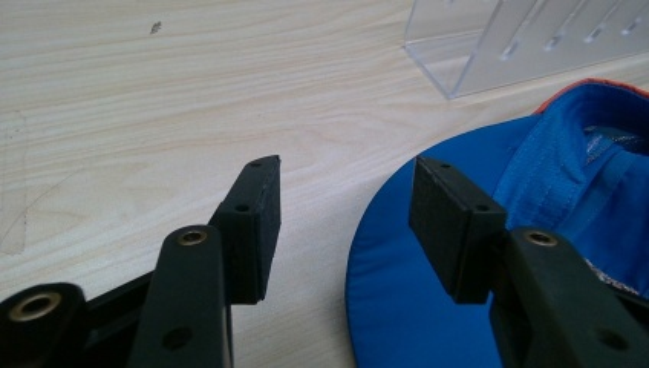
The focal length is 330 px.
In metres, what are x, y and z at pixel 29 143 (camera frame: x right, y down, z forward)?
(-0.154, -0.021, 0.172)

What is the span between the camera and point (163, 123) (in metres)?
0.189

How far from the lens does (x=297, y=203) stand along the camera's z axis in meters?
0.169

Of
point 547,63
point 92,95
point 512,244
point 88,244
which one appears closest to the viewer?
point 512,244

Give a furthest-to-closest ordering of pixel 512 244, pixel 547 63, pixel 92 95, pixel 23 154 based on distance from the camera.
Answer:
pixel 547 63, pixel 92 95, pixel 23 154, pixel 512 244

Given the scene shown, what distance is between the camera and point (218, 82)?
212mm

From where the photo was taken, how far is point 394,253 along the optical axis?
13.5 cm

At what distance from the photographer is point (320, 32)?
25.3 cm

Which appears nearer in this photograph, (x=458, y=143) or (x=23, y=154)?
(x=458, y=143)

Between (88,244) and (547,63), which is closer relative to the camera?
(88,244)

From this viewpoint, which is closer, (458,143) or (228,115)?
(458,143)

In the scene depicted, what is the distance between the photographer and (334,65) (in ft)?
0.765

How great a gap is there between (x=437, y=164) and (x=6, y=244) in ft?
0.587

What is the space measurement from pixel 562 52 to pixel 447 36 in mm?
80

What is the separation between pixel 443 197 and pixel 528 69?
7.85 inches

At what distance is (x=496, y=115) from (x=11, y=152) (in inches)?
11.07

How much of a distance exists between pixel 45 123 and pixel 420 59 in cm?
23.9

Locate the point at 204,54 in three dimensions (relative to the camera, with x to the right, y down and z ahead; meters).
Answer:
(-0.082, -0.088, 0.225)

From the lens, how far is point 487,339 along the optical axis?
0.130 meters

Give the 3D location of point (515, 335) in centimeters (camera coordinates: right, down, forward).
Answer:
(3.8, 3.0, 6.6)

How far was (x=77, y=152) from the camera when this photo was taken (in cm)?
17.2

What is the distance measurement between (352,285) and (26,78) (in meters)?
0.225

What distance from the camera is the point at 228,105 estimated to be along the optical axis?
0.202 meters
